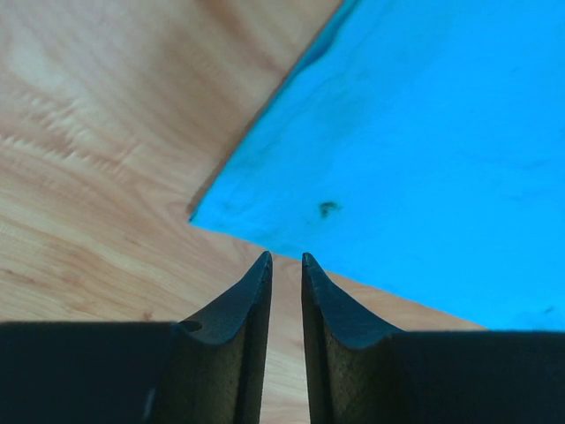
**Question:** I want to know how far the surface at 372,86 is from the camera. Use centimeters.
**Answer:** Around 16.7 cm.

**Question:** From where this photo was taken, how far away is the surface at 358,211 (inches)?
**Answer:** About 8.3 in from the camera.

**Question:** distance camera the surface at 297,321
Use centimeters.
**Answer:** Estimated at 26.0 cm.

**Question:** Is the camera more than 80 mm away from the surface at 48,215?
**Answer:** Yes

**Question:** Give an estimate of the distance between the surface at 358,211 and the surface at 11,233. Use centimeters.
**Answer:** Around 18.2 cm.

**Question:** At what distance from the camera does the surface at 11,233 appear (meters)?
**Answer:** Around 0.162 m.

